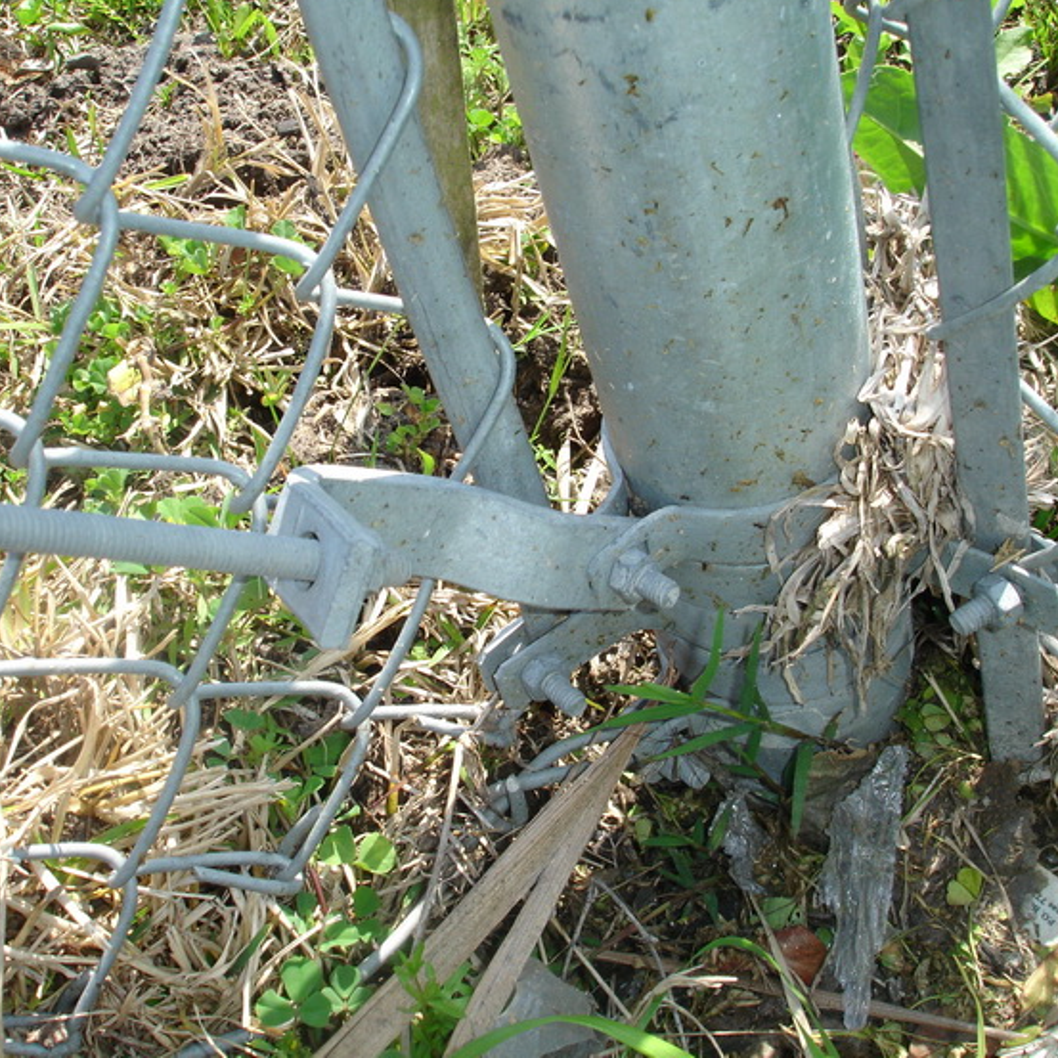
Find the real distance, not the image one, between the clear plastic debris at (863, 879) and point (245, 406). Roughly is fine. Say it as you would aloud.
twenty-six centimetres
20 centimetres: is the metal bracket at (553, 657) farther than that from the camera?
yes
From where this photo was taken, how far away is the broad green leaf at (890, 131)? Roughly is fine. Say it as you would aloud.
fifty-two centimetres
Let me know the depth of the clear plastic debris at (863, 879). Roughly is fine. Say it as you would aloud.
forty-nine centimetres
